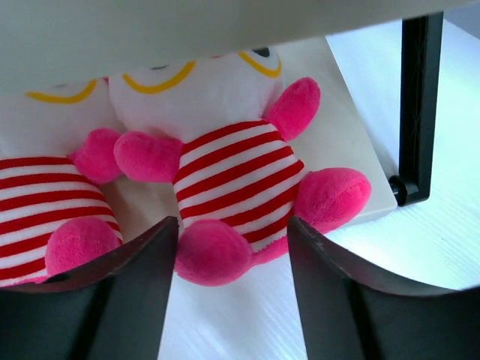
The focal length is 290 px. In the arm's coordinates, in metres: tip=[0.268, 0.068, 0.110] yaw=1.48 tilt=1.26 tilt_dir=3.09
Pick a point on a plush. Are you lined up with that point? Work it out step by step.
Plush: at (211, 123)
Going straight down, the gripper lands at: (234, 225)
Offset right in the picture ≈ -0.013 m
Offset up in the picture ≈ 0.059 m
Picture right, in the arm's axes = (cos(yaw), sin(yaw)) = (cos(1.48), sin(1.48)) = (0.091, 0.996)
Picture up, in the arm's axes = (-sin(yaw), cos(yaw)) = (-0.996, 0.091)
Move = offset right * picture right + offset up * picture up = -0.013 * (0.091, 0.996) + 0.059 * (-0.996, 0.091) = (-0.060, -0.008) m
Goal = tip + move = (0.268, 0.068) + (-0.060, -0.008) = (0.208, 0.060) m
Distance to move = sqrt((-0.060)^2 + (-0.008)^2) = 0.061 m
Lined up (within 0.02 m)? 0.061 >= 0.02, so no
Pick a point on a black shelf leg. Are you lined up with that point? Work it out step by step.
Black shelf leg: at (421, 31)
Going straight down, the gripper lands at: (234, 225)
Offset right in the picture ≈ 0.119 m
Offset up in the picture ≈ 0.122 m
Picture right, in the arm's axes = (cos(yaw), sin(yaw)) = (cos(1.48), sin(1.48)) = (0.091, 0.996)
Picture up, in the arm's axes = (-sin(yaw), cos(yaw)) = (-0.996, 0.091)
Move = offset right * picture right + offset up * picture up = 0.119 * (0.091, 0.996) + 0.122 * (-0.996, 0.091) = (-0.111, 0.130) m
Goal = tip + move = (0.268, 0.068) + (-0.111, 0.130) = (0.157, 0.198) m
Distance to move = sqrt((-0.111)^2 + 0.130^2) = 0.171 m
Lined up (within 0.02 m)? 0.171 >= 0.02, so no
